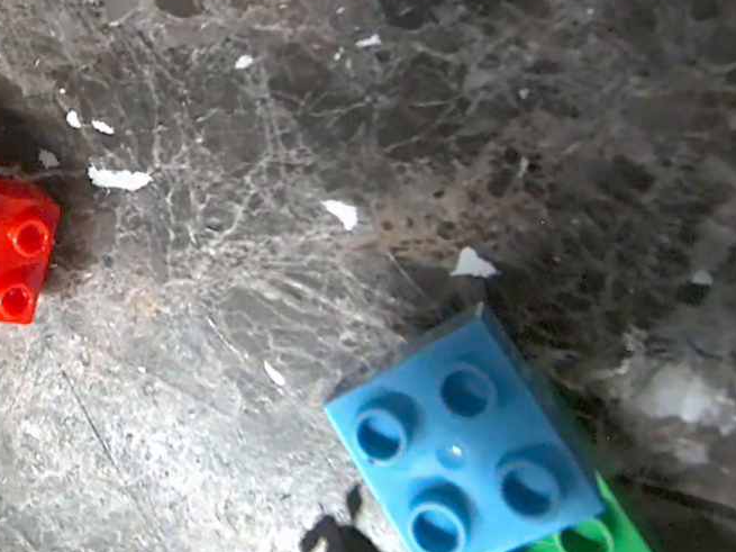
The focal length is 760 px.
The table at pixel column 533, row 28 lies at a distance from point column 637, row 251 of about 1.8in.
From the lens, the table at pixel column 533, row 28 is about 6.9in away.
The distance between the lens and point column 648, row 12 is 6.8in.
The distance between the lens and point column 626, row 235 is 7.0in.
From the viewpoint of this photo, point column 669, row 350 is 7.1in away.
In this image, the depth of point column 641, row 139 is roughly 6.9in.
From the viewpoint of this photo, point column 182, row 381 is 7.8in away.
